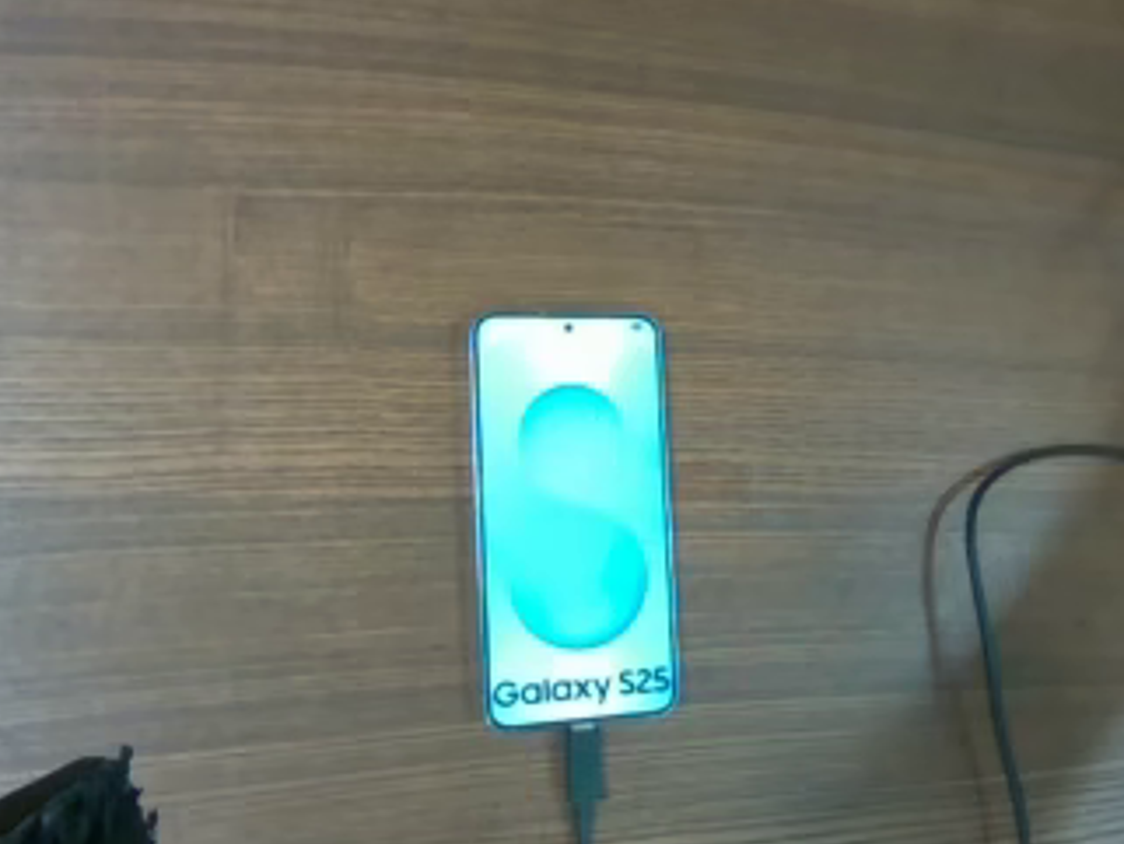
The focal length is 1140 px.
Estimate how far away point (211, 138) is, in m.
0.387
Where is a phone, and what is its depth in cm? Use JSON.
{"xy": [572, 422], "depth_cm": 41.2}
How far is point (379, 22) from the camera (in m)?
0.412
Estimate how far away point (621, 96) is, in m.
0.441
